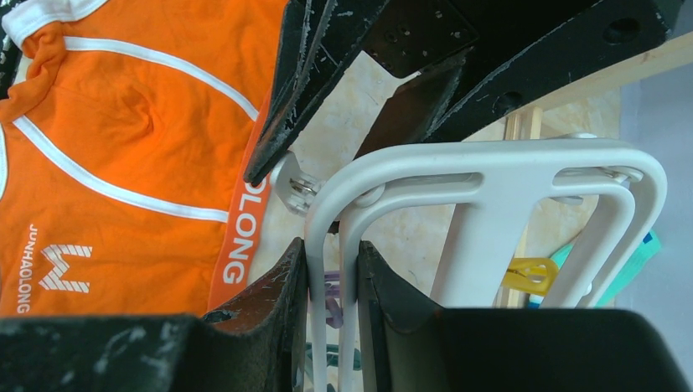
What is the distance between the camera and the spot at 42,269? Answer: The depth of the spot at 42,269 is 25.1 centimetres.
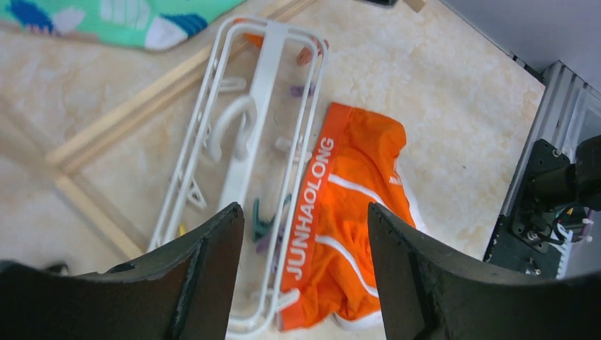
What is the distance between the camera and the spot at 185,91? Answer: The depth of the spot at 185,91 is 38.8 centimetres.
